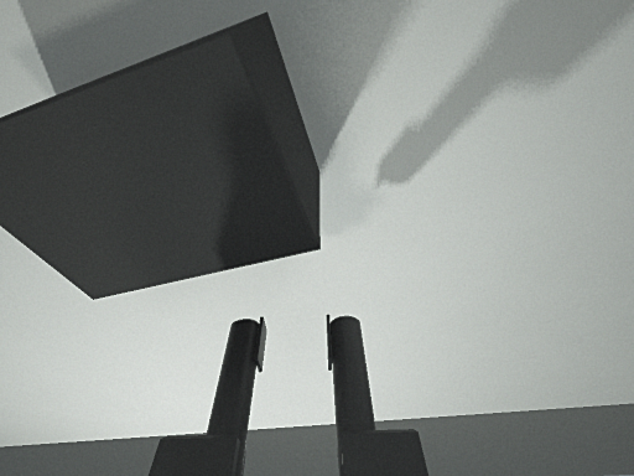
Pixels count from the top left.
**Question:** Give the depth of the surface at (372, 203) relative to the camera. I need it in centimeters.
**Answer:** 14.3 centimeters.

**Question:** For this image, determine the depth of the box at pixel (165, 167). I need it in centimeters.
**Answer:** 7.3 centimeters.

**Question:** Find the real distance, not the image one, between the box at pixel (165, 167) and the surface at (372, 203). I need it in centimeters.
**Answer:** 9.5 centimeters.

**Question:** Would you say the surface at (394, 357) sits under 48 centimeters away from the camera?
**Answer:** Yep.

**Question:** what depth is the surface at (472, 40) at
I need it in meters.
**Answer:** 0.100 meters.

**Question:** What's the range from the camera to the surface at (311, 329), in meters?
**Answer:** 0.212 meters.

